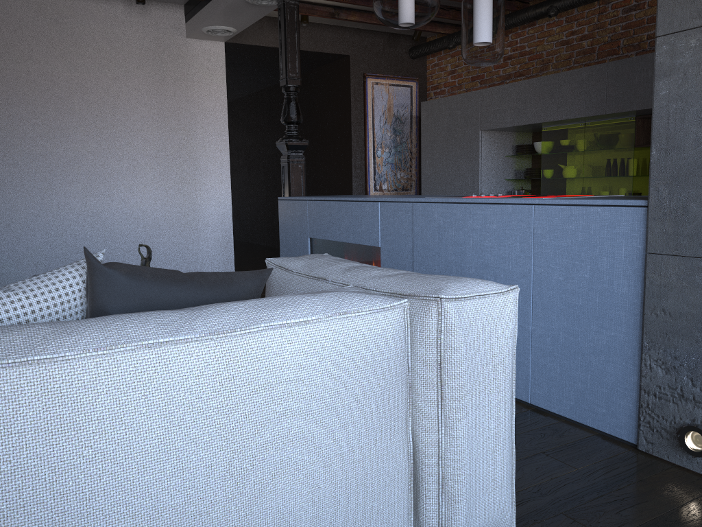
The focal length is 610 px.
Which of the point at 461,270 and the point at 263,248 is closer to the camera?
the point at 461,270

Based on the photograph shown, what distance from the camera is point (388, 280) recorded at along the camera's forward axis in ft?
5.37

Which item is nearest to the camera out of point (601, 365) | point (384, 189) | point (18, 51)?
point (601, 365)

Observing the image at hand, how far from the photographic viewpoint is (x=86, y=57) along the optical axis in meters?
5.66

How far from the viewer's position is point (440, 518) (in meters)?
1.47

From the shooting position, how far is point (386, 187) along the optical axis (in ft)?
24.3

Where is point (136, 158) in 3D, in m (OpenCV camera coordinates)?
(-2.10, -1.07, 5.97)

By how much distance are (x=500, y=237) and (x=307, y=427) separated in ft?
5.13

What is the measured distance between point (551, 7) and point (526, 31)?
0.66 meters

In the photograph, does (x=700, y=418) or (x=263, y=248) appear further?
(x=263, y=248)

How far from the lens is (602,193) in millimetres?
5140

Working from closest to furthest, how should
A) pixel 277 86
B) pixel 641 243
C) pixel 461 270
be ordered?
pixel 641 243, pixel 461 270, pixel 277 86

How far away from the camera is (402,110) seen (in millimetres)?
7421

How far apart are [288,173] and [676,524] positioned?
366cm

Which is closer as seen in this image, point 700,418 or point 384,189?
point 700,418

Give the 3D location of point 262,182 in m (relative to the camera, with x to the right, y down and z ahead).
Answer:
(-1.39, -1.34, 9.61)

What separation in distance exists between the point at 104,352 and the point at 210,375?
0.19 meters

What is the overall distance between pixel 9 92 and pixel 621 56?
5.38 m

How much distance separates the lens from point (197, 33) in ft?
19.5

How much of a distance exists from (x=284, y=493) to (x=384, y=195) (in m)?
2.95

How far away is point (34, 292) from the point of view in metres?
1.30

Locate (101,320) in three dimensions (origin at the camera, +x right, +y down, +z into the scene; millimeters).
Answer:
(-472, 101, 1151)

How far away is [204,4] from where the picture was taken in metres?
5.51
